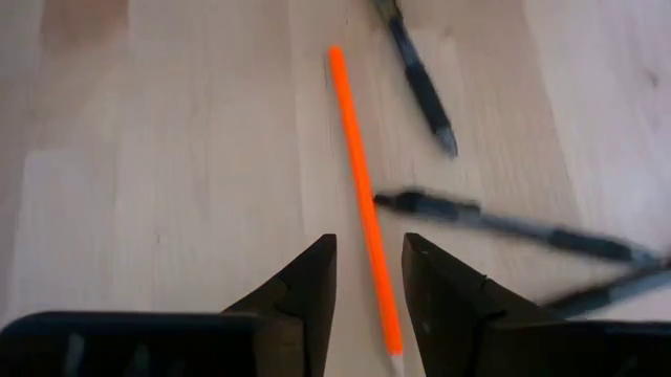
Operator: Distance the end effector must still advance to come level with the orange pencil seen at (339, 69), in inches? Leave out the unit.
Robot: 4.0
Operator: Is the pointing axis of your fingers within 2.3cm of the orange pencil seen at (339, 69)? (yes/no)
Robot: No
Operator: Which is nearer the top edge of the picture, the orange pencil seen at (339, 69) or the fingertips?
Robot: The orange pencil seen at (339, 69)
